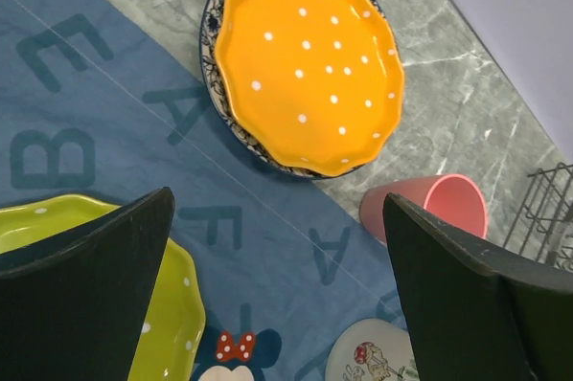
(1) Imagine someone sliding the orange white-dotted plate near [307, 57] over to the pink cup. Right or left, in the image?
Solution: Right.
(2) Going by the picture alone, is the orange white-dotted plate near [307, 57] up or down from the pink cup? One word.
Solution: Up.
